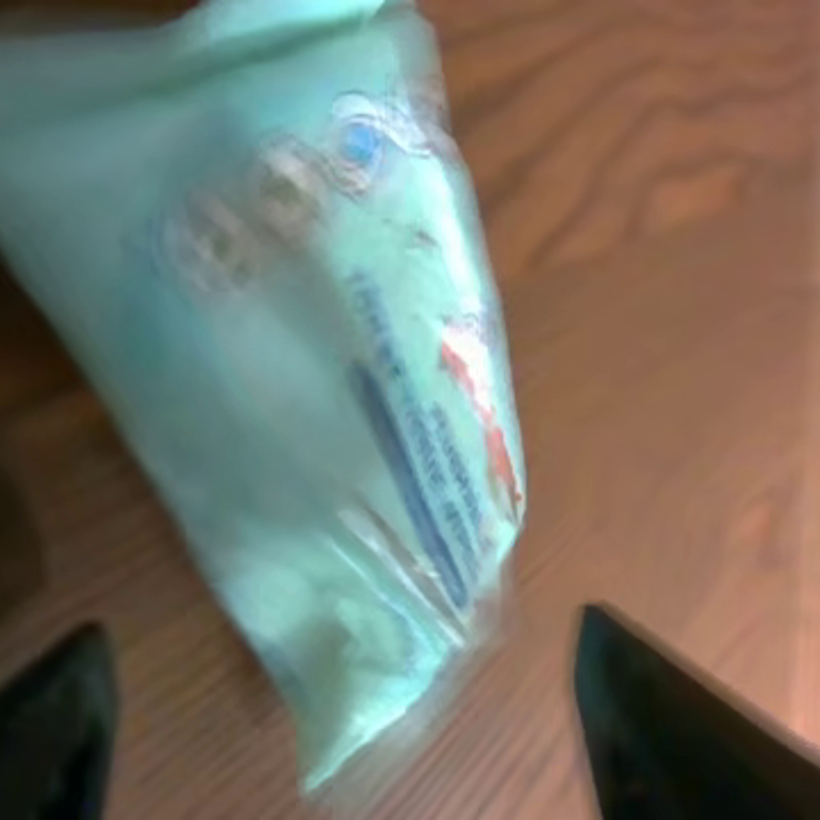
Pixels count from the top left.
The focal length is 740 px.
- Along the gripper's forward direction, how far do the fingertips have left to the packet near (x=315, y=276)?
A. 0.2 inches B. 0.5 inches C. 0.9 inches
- C
